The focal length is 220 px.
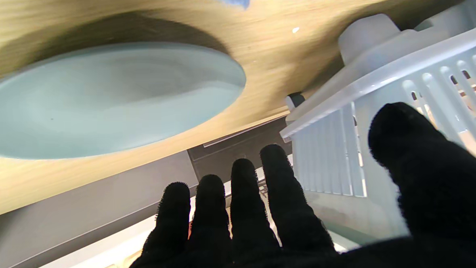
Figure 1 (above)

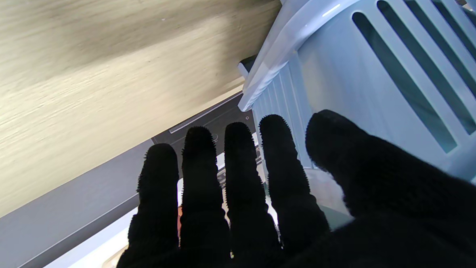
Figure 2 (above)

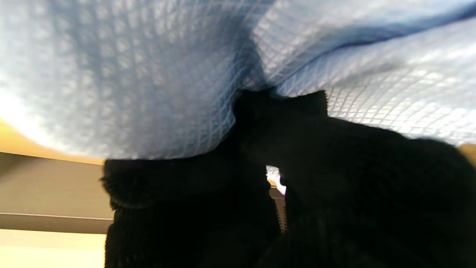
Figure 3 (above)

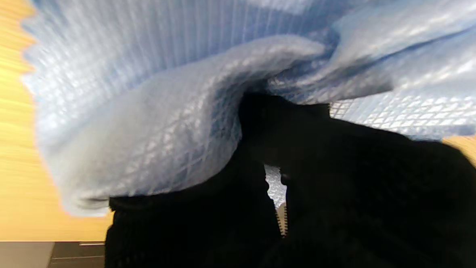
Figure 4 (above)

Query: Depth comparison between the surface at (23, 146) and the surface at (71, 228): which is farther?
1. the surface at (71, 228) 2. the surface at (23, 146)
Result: 1
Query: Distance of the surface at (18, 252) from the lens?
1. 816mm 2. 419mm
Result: 2
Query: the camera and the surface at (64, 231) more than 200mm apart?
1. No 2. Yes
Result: 2
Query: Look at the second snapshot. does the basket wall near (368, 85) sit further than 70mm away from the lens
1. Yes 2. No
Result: 1
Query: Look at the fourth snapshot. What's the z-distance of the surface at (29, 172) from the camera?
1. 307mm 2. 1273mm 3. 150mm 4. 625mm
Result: 3
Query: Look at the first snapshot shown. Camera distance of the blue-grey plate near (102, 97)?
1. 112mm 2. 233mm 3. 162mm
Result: 3
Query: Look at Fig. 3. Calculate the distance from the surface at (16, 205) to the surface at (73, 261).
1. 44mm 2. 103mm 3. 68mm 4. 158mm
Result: 4
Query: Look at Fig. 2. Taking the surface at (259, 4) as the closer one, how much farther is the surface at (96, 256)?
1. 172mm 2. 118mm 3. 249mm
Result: 3
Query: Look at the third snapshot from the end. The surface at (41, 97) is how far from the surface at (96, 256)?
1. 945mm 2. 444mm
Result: 2
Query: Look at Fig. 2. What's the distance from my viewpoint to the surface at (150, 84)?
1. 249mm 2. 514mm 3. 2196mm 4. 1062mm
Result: 1
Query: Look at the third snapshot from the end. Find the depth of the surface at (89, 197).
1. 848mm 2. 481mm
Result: 2
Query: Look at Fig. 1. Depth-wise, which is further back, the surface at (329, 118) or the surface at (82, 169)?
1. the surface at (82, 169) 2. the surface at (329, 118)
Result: 1
